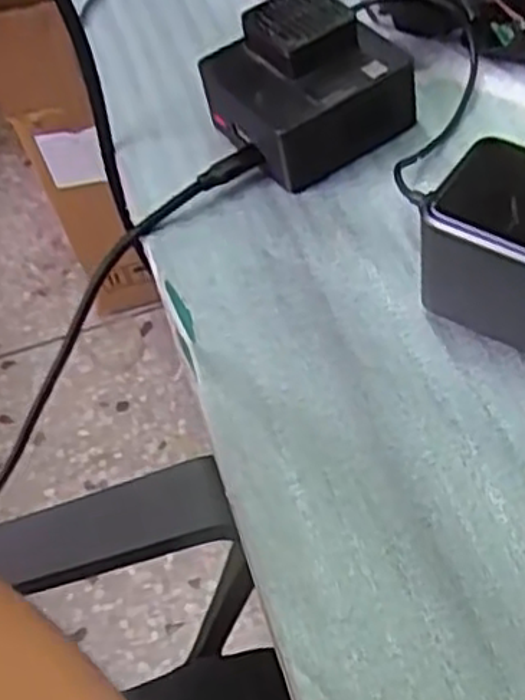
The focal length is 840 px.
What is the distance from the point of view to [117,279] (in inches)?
57.06

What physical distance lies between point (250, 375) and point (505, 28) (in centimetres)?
24.3

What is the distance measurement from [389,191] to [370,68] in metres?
0.06

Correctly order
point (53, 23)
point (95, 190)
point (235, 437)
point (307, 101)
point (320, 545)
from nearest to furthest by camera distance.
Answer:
point (320, 545) → point (235, 437) → point (307, 101) → point (53, 23) → point (95, 190)

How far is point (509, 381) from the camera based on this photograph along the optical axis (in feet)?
1.04

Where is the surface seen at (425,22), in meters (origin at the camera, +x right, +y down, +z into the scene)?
(0.084, -0.161, 0.451)

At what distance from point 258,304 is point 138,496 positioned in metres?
0.20

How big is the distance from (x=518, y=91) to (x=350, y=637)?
29.2cm

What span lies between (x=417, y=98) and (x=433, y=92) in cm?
1.2

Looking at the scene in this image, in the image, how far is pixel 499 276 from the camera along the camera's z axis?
30.5 cm

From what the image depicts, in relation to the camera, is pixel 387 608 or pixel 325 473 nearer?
pixel 387 608

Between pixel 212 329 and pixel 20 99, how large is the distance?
3.019 ft

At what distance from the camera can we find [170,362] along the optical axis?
141.5cm

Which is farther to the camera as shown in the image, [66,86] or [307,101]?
[66,86]

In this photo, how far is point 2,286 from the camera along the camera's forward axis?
1.66 metres

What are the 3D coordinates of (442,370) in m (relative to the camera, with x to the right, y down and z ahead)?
(0.070, 0.008, 0.326)

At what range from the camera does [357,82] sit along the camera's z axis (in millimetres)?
398

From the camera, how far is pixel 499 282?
0.31 m

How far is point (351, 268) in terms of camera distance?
36.7 centimetres

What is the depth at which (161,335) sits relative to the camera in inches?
57.42

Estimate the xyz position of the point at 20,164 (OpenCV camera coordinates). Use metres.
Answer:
(-0.478, -0.358, 1.912)

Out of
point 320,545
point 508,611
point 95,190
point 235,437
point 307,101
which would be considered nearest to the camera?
point 508,611

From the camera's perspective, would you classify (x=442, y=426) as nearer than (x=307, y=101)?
Yes
